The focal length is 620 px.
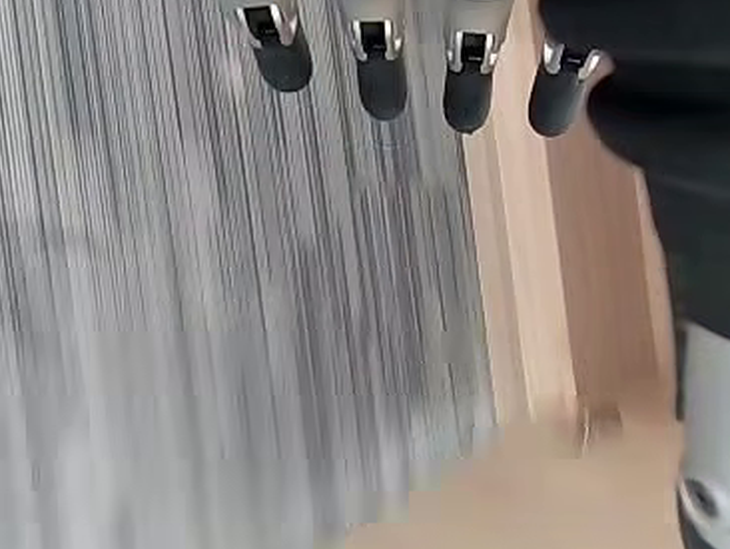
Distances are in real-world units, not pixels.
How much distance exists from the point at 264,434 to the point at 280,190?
26.4 centimetres

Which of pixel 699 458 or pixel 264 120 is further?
pixel 264 120

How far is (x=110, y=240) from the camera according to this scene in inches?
23.54

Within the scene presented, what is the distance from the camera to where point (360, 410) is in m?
0.750

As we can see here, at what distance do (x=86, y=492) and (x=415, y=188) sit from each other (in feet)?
1.636

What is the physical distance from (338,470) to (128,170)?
0.393 m

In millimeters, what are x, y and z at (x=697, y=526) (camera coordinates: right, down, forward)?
(45, 34, 82)

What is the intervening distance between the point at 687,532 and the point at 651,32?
0.070m

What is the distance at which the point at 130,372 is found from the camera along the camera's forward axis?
60.1cm

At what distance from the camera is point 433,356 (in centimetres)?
82.3

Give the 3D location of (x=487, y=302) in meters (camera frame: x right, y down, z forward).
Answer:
(0.170, 0.038, 0.851)

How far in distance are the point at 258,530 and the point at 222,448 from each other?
99 mm

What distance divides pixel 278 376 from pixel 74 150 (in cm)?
29.4

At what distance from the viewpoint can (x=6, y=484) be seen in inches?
21.36

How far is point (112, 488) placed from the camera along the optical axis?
58.8cm

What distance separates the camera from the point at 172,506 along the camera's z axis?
61.7 centimetres

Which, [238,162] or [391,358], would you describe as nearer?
[238,162]

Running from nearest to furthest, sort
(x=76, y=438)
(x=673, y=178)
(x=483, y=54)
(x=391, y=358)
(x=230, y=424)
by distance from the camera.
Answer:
1. (x=673, y=178)
2. (x=483, y=54)
3. (x=76, y=438)
4. (x=230, y=424)
5. (x=391, y=358)

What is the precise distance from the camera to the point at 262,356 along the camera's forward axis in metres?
0.679

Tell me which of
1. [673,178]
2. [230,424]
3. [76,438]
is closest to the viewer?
[673,178]

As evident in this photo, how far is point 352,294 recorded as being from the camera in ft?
2.466

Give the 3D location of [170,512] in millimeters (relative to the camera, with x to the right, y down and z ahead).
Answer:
(-182, 225, 616)
